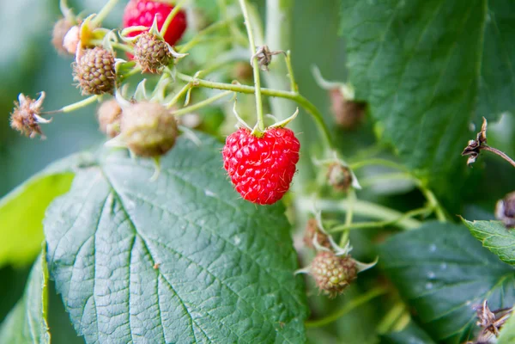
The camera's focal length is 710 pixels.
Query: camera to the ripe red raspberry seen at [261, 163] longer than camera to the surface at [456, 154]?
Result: no
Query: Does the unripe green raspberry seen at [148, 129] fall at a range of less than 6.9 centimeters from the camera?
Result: no
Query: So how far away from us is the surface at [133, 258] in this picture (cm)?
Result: Looks like 19.8 centimeters.
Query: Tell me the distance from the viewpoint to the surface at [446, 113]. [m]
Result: 0.219 meters, roughly.
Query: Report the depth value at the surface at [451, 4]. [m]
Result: The surface at [451, 4] sits about 0.214 meters away.
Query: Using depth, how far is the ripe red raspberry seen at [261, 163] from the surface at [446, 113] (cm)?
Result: That's roughly 7.4 centimeters.
